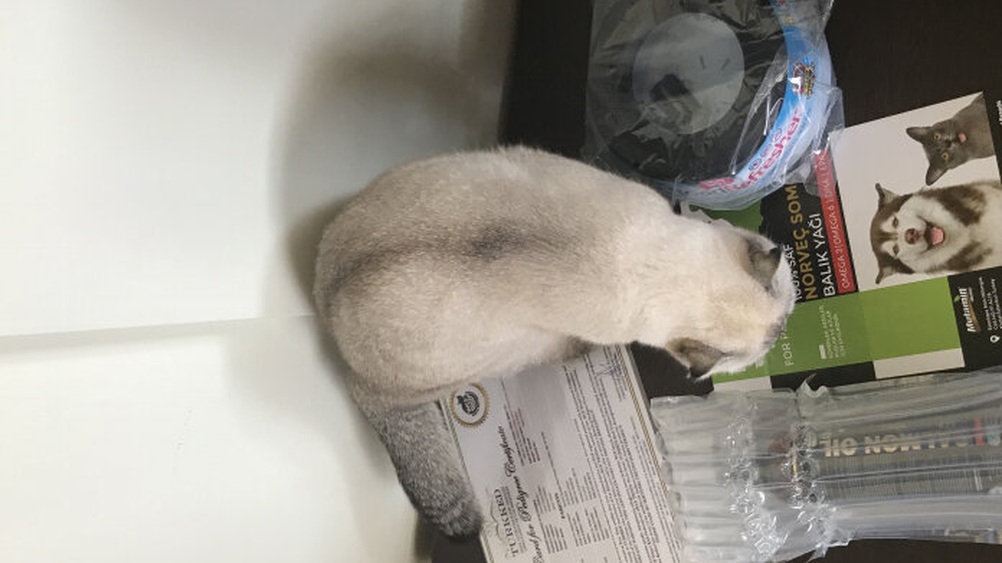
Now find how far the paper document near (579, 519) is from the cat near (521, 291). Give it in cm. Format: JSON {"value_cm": 24.6}
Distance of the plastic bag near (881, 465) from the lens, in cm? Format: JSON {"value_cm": 74.0}
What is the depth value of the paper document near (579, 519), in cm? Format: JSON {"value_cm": 89.4}
